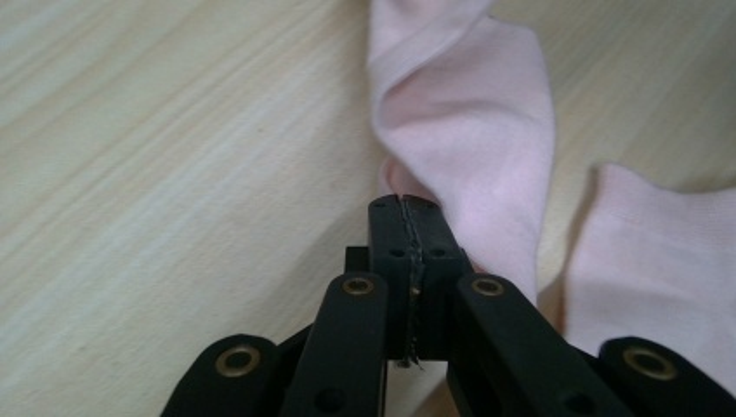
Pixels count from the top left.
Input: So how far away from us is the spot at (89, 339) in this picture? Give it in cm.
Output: 10.1
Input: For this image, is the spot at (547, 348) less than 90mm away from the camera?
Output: Yes.
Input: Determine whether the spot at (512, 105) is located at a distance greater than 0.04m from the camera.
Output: Yes.
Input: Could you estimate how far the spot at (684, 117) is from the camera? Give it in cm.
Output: 13.5
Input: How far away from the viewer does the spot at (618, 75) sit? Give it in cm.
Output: 13.8
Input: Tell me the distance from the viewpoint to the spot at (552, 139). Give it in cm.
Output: 10.2
